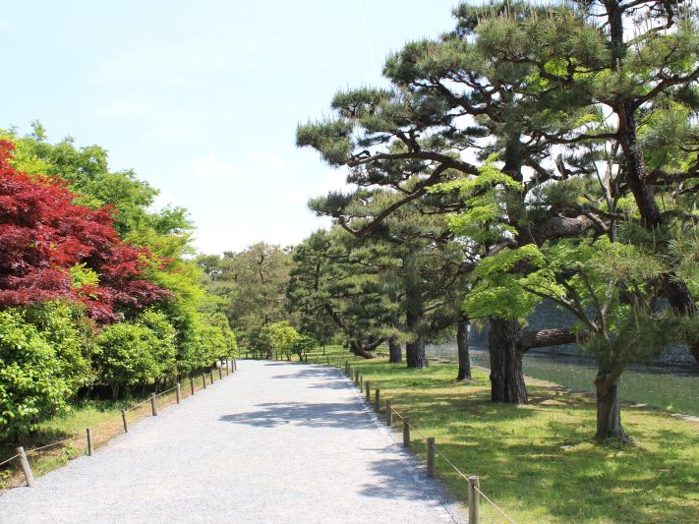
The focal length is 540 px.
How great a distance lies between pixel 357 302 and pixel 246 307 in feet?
64.6

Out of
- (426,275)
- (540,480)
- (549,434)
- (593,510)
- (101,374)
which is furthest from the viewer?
(426,275)

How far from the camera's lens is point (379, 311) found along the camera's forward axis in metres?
28.3

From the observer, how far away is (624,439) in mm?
10006

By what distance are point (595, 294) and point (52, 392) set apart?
9.22 metres

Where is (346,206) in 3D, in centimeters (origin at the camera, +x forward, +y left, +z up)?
(1504, 9, 153)

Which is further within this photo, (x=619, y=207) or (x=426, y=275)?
(x=426, y=275)

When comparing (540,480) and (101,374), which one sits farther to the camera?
(101,374)

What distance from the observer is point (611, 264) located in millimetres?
5760

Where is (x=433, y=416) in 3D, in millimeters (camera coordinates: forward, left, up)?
(13086, -2008, -3719)

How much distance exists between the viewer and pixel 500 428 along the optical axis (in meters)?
11.5

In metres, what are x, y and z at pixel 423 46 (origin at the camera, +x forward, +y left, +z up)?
(12.51, -1.69, 4.96)

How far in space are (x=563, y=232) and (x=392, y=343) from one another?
18.5 meters

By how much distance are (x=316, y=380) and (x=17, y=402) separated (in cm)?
1570

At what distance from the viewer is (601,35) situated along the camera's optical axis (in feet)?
22.8

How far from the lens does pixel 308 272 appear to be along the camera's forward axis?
39149mm

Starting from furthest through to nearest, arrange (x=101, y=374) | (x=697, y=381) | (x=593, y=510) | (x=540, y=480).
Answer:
(x=697, y=381) > (x=101, y=374) > (x=540, y=480) > (x=593, y=510)

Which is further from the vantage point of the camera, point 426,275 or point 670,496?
point 426,275

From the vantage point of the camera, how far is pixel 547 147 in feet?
46.1

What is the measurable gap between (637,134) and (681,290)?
287cm

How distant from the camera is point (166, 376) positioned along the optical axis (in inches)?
737

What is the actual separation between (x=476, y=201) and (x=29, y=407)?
8403 millimetres

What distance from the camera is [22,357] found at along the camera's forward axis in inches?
305
